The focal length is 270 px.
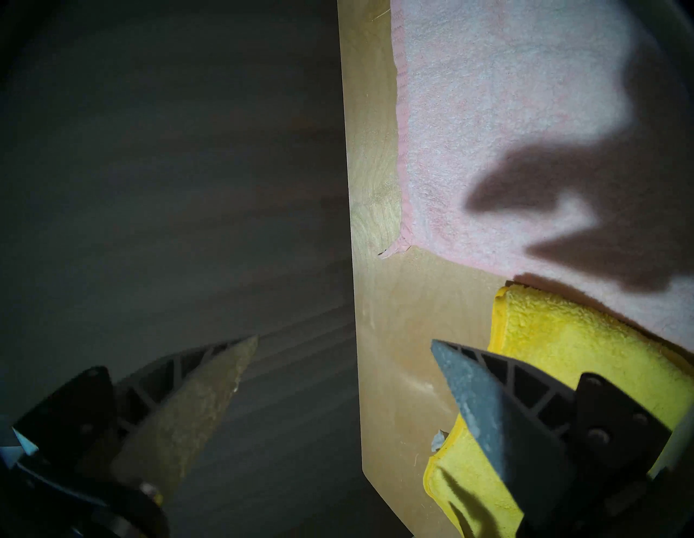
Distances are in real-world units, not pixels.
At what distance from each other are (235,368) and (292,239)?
83.2 centimetres

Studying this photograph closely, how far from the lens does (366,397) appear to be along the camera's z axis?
1.562 feet

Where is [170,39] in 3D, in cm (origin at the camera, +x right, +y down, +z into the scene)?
(-43.2, -56.7, 51.6)

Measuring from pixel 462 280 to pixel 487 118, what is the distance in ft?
0.429

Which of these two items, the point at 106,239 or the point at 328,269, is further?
the point at 328,269

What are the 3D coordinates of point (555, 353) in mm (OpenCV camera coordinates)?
(139, 57, 153)

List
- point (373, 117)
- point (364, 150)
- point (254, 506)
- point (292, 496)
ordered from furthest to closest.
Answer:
point (292, 496), point (254, 506), point (364, 150), point (373, 117)

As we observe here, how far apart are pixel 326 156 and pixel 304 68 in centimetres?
27.1

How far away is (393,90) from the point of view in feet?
0.763

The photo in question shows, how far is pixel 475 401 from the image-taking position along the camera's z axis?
0.254 feet

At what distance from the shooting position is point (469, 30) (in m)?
0.150

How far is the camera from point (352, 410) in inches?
55.46

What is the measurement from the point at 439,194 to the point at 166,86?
29.10 inches

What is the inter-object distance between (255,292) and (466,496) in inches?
31.31

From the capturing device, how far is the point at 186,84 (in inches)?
22.99

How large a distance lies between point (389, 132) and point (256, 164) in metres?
0.614

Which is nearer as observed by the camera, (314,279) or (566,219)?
(566,219)

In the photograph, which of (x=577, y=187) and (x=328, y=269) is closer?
(x=577, y=187)

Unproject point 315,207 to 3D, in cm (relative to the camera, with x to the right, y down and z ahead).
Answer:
(-9.6, -20.6, 90.7)

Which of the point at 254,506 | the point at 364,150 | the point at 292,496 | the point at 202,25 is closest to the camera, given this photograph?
the point at 364,150

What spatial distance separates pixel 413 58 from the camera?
19.8 cm

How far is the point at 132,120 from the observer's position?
1.806ft

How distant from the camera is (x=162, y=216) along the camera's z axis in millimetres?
672
